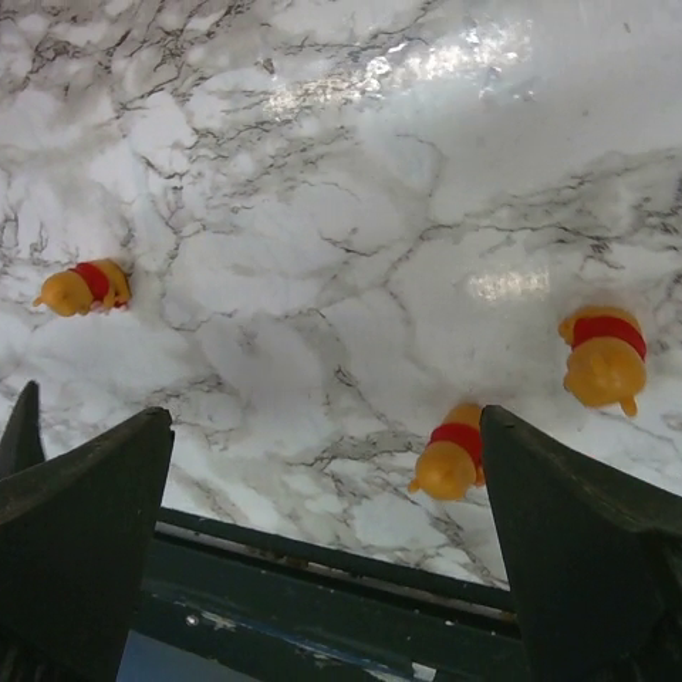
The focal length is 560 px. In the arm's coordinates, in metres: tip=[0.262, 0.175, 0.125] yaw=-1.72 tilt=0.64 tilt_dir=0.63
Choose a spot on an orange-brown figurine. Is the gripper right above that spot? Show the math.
Orange-brown figurine: at (605, 363)
Going straight down, the gripper lands at: (458, 287)
Error right in the picture ~ 0.064 m
Error up in the picture ~ -0.003 m
Picture right, in the arm's axes = (cos(yaw), sin(yaw)) = (cos(-1.72), sin(-1.72)) = (-0.149, -0.989)
Picture up, in the arm's axes = (-sin(yaw), cos(yaw)) = (0.989, -0.149)
Move = error right * picture right + error up * picture up = 0.064 * (-0.149, -0.989) + (-0.003) * (0.989, -0.149) = (-0.013, -0.063) m
Goal = tip + move = (0.262, 0.175) + (-0.013, -0.063) = (0.249, 0.112) m
Length of the move = sqrt((-0.013)**2 + (-0.063)**2) = 0.064 m
Lined up (within 0.02 m)? 0.064 >= 0.02, so no
